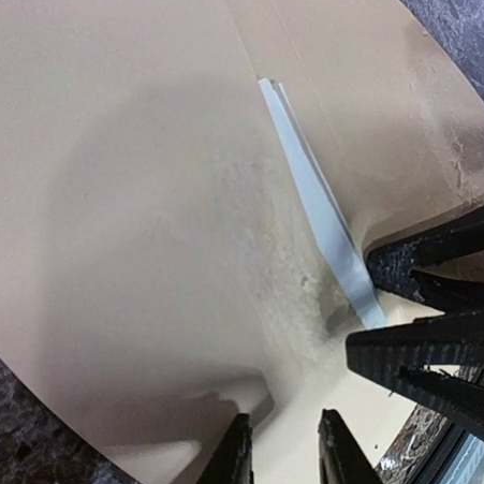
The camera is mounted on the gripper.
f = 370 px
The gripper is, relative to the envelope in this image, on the right.
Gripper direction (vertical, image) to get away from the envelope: down.
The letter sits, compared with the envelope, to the right in the photo.
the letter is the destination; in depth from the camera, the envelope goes farther
